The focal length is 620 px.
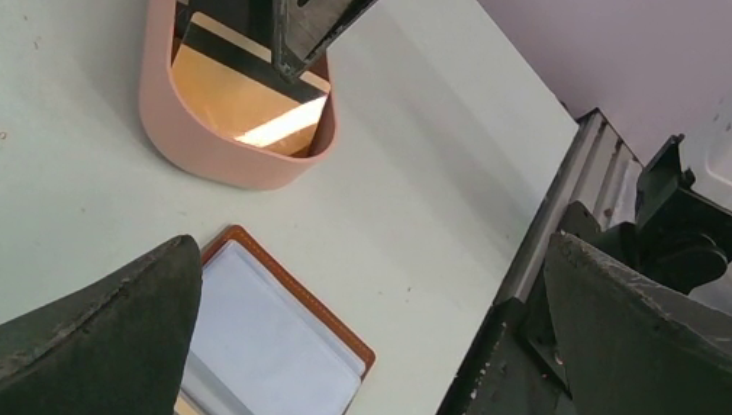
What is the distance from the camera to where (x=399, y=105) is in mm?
480

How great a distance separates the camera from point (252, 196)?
0.34 meters

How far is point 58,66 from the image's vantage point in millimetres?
305

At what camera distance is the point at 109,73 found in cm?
32.2

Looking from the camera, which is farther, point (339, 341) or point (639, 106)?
point (639, 106)

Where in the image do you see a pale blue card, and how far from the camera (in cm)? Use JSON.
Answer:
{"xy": [261, 362], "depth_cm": 29.1}

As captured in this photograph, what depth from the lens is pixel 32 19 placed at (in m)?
0.31

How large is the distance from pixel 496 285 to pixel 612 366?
0.35m

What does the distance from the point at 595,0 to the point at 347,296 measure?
0.51m

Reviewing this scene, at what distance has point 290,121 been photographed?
0.34m

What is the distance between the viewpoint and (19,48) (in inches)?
11.63

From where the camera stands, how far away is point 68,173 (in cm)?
28.3

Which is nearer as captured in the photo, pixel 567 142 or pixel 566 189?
pixel 566 189

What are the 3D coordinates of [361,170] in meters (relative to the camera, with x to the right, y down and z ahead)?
(-0.003, -0.025, 0.415)

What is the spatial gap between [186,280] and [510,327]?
0.33 m

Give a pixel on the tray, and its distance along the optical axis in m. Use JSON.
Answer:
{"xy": [161, 84], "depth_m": 0.294}

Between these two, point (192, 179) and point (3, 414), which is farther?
point (192, 179)

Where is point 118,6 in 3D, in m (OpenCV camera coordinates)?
(-0.139, -0.113, 0.346)

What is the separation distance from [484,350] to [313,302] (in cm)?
13.8
